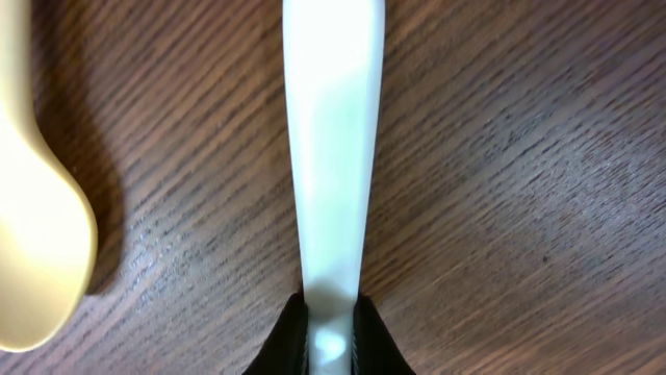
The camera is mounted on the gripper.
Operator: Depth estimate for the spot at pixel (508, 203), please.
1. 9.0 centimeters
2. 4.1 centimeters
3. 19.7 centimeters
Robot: 1. 9.0 centimeters
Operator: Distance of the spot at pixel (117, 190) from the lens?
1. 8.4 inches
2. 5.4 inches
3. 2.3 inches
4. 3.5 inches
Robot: 4. 3.5 inches
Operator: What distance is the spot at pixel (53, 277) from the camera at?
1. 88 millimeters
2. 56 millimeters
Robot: 1. 88 millimeters
